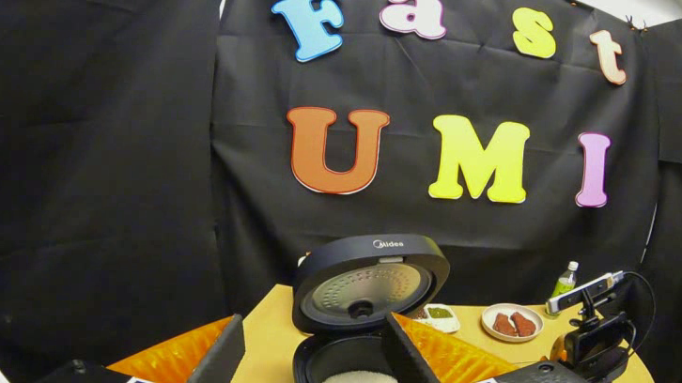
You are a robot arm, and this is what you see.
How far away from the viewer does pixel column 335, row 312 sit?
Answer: 43.9 centimetres or so.
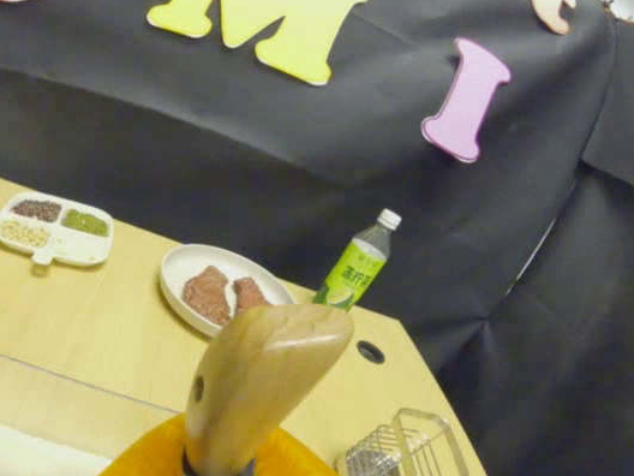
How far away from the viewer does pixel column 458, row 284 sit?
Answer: 96.2 centimetres or so.
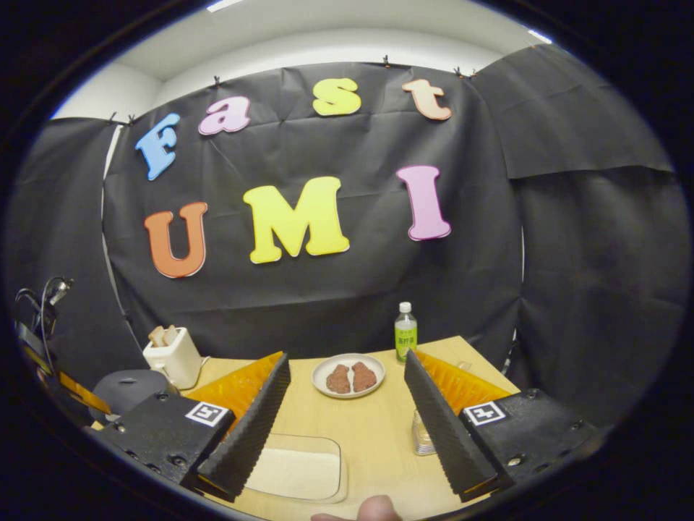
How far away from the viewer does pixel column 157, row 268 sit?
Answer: 68.7 centimetres or so.
